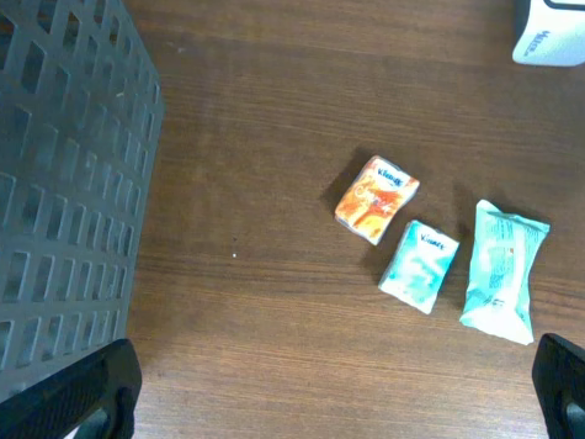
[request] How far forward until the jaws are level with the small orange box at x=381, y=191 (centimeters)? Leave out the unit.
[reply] 29.6
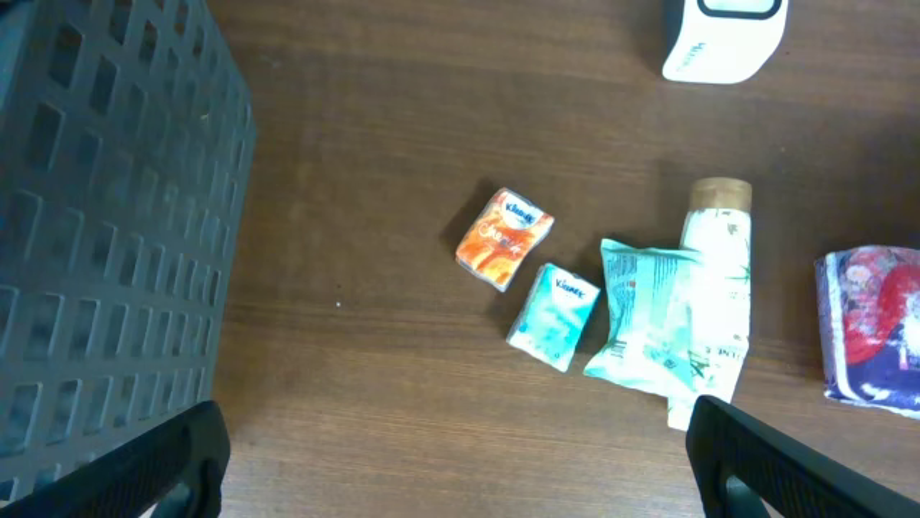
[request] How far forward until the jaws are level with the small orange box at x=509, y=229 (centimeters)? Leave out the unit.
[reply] 29.6
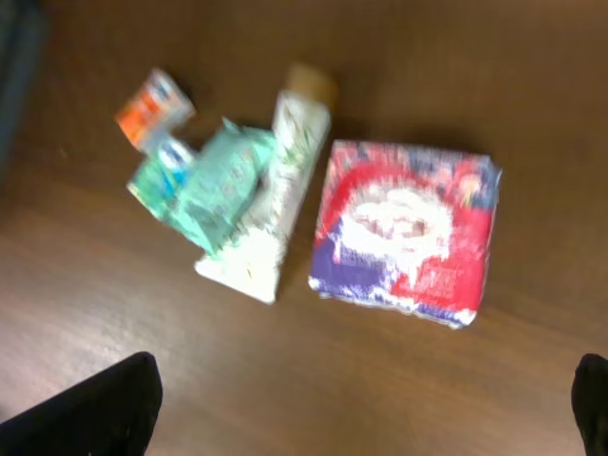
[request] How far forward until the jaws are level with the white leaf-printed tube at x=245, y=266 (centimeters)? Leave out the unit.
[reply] 24.9
